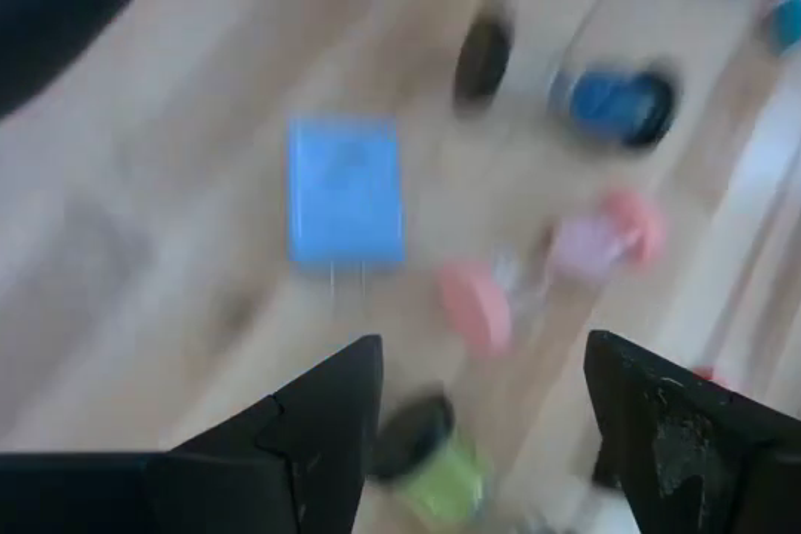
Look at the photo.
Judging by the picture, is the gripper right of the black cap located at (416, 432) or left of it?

Right

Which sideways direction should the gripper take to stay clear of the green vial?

Right

